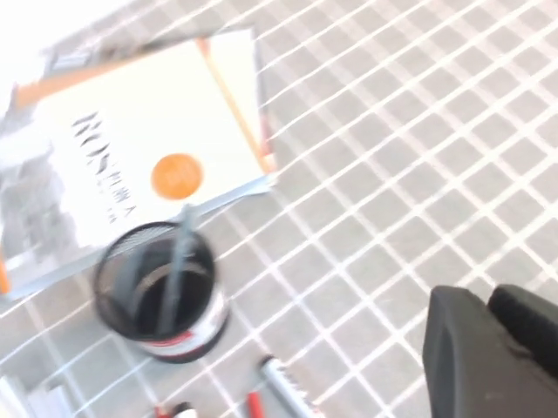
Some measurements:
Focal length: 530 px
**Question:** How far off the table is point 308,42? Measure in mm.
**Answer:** 0

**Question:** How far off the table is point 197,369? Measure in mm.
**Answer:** 0

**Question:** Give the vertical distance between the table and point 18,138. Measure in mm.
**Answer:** 24

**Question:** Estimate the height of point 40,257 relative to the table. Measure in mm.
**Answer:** 20

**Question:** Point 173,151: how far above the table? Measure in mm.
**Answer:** 27

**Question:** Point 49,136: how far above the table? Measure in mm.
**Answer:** 26

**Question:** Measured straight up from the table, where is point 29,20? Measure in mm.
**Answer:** 34

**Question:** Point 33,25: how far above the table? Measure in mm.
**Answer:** 27

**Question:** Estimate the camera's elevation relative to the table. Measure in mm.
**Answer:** 453

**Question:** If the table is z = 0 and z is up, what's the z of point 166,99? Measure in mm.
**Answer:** 27

